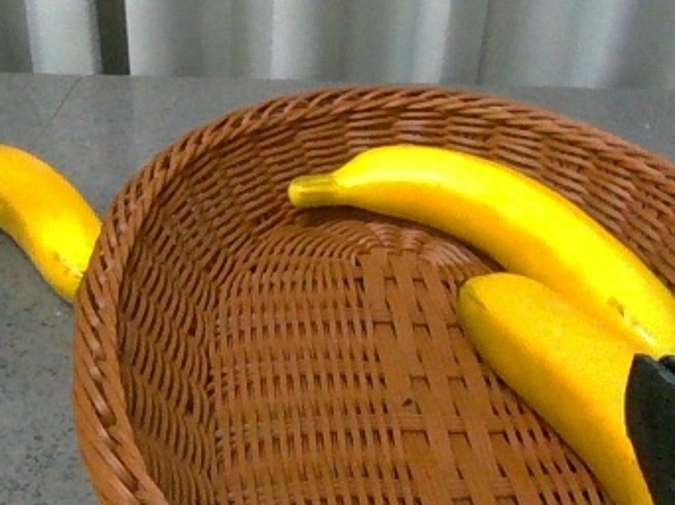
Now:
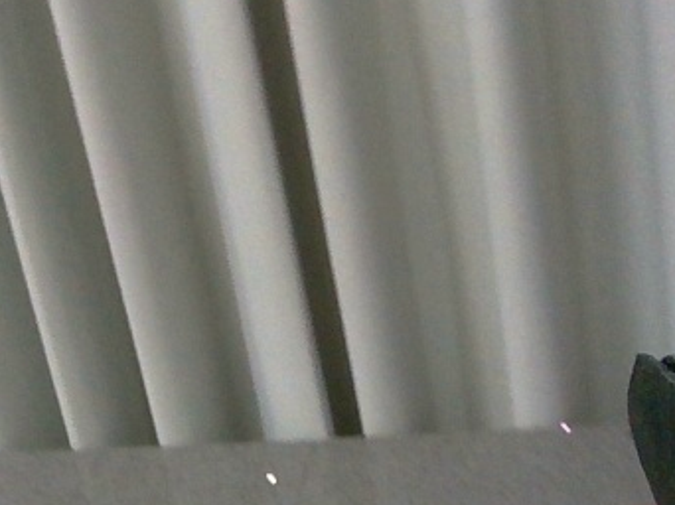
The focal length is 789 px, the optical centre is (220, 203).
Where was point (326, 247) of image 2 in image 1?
out of view
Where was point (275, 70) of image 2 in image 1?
out of view
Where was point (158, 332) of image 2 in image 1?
out of view
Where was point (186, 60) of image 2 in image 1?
out of view
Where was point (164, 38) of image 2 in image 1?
out of view
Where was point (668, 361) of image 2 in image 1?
on the gripper
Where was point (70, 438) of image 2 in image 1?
out of view
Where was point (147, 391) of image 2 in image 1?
out of view
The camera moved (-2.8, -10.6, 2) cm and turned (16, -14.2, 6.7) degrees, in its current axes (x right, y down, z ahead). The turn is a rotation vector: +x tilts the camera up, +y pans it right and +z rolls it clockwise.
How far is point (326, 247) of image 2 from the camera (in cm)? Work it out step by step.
In image 1: out of view, so can't triangulate
Estimated depth: about 59.9 cm
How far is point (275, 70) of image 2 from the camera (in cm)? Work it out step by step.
In image 1: out of view, so can't triangulate
Estimated depth: about 56.6 cm
